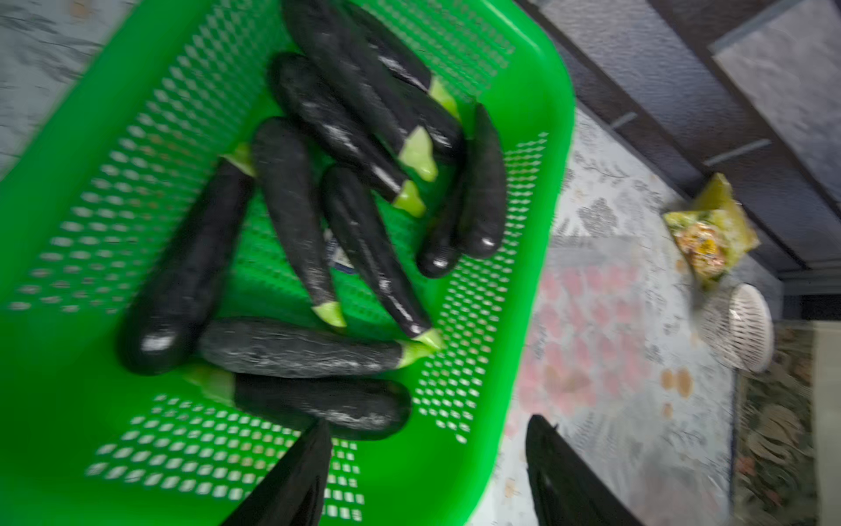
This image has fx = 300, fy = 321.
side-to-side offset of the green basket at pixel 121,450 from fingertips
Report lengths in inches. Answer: Left: 5.9 inches.
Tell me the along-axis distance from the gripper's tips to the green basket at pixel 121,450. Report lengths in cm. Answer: 2.9 centimetres.
